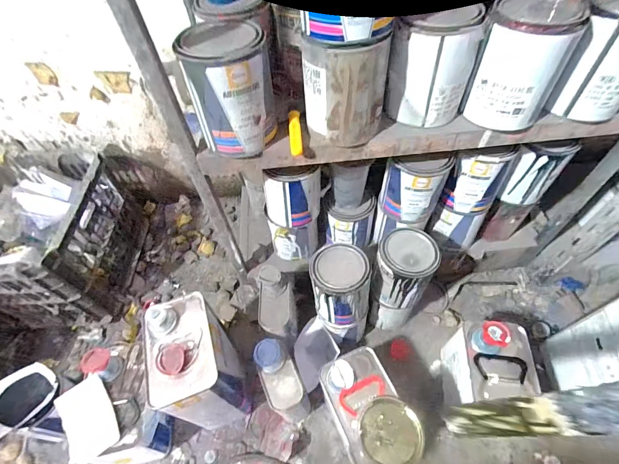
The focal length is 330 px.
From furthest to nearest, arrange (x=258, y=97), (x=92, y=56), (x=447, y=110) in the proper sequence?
(x=92, y=56)
(x=447, y=110)
(x=258, y=97)

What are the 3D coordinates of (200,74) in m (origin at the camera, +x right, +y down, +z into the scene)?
(-0.123, -0.179, 0.372)

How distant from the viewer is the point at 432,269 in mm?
577

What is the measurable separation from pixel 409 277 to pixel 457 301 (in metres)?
0.316

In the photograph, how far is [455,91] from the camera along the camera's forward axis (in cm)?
43.9

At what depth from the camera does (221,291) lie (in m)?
0.879

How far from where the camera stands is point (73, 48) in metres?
0.650

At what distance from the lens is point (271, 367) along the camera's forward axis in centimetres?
56.9

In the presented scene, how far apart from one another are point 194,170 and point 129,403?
42.3 centimetres

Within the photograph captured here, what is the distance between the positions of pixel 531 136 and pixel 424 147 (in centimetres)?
16.4

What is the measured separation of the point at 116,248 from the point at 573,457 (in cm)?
108.2

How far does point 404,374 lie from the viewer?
27.74 inches

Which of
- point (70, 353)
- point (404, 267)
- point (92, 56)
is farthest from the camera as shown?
point (70, 353)

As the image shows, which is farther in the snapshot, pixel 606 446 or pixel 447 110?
pixel 606 446

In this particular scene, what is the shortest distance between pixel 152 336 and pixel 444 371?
589 mm

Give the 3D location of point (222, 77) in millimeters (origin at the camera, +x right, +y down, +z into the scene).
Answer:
(-98, -174, 369)

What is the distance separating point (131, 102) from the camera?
2.534 ft

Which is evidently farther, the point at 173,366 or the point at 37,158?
the point at 37,158

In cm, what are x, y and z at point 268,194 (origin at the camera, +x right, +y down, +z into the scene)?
(-7.6, -7.0, 60.5)

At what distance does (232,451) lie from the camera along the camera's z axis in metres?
0.657

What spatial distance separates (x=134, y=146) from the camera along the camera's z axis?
35.13 inches

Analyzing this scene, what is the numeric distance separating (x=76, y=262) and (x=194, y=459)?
0.468 meters
